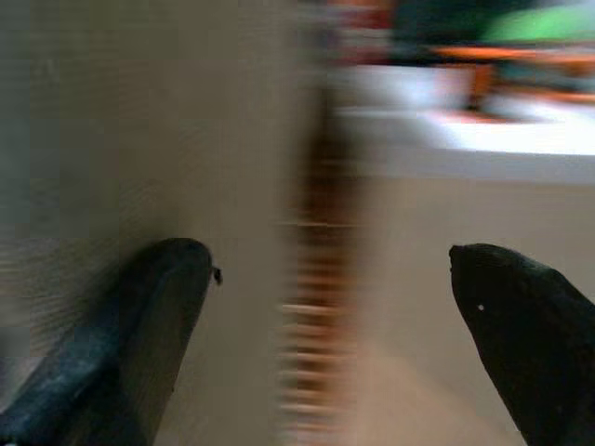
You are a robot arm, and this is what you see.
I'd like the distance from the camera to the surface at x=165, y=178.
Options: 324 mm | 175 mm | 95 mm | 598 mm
95 mm
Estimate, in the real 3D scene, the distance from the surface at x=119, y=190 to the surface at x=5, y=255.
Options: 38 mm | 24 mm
24 mm
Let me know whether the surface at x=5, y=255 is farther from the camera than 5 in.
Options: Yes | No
No
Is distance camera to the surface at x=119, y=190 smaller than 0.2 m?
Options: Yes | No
Yes
